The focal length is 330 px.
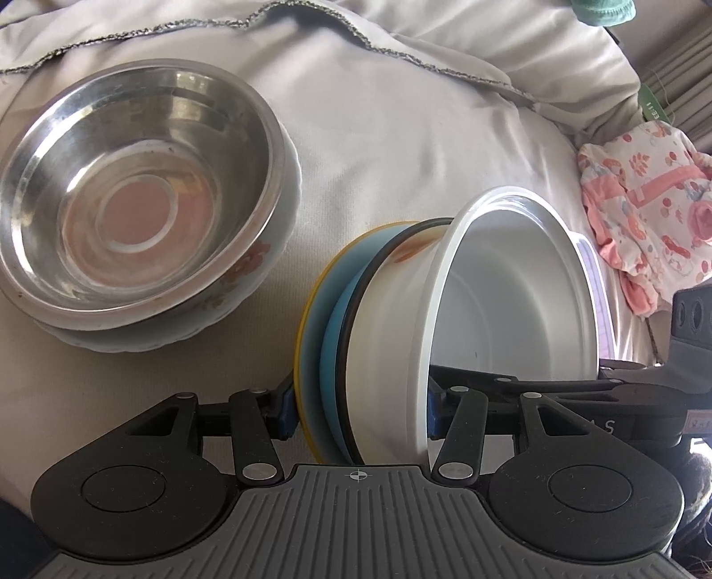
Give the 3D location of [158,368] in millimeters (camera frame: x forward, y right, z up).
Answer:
(154, -107, -40)

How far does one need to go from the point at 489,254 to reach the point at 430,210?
0.118 metres

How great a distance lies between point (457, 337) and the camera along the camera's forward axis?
0.178 meters

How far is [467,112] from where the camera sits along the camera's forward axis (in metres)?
0.369

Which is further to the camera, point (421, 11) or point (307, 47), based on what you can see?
point (421, 11)

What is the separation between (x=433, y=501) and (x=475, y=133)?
403 millimetres

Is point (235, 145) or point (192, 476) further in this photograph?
point (235, 145)

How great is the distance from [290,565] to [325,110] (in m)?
0.301

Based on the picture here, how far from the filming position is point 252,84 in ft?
0.761

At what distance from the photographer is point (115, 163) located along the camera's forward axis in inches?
6.47

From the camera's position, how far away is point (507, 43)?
41.2 centimetres

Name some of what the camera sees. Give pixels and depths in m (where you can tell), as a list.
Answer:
- pale floral bowl [249, 276]: 0.147 m
- white bowl [503, 321]: 0.175 m
- steel bowl [134, 201]: 0.167 m
- pink patterned cloth [645, 201]
- grey bedsheet [401, 147]: 0.284 m

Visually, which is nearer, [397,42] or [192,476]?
[192,476]

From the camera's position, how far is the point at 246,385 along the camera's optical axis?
0.563 ft

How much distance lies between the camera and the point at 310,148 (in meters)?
0.238

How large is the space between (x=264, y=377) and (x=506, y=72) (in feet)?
2.070

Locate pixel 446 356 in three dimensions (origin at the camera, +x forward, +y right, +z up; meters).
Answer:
(0.176, 0.049, -0.034)

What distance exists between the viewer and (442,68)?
0.380 meters
